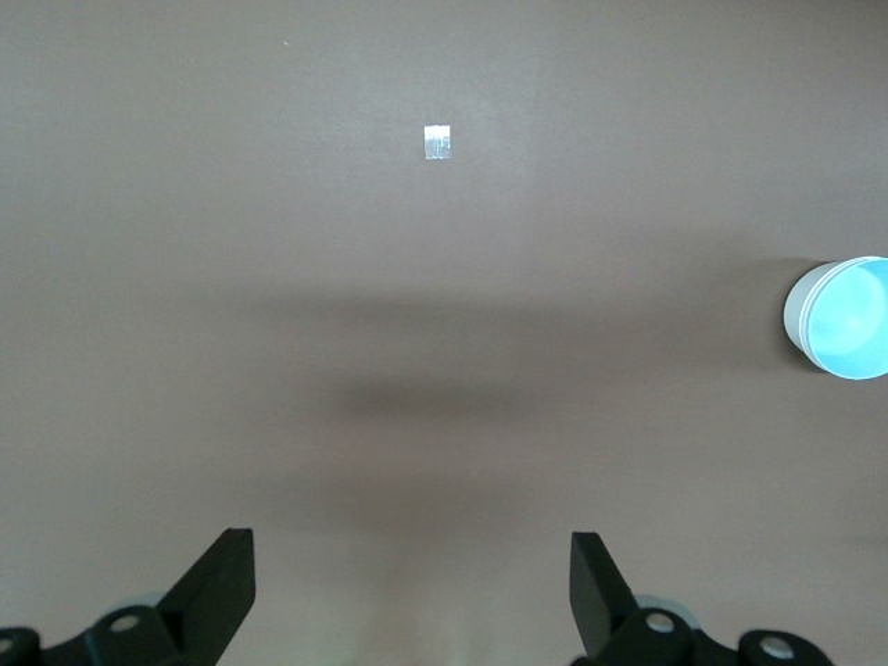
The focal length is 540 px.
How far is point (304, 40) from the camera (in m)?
0.48
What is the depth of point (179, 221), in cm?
52.0
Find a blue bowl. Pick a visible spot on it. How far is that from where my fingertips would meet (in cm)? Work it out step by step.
Where the fingertips would meet: at (414, 542), depth ≈ 16.4 cm
Blue bowl: at (847, 318), depth ≈ 54.8 cm
Forward = object depth - fingertip depth = 54.8 - 16.4 = 38.4 cm
Right of the fingertips ≈ 42.1 cm
Down from the fingertips ≈ -8.3 cm
Total distance = sqrt(forward^2 + right^2 + down^2) = sqrt(38.4^2 + 42.1^2 + (-8.3)^2) = 57.6 cm
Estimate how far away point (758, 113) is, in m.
0.51
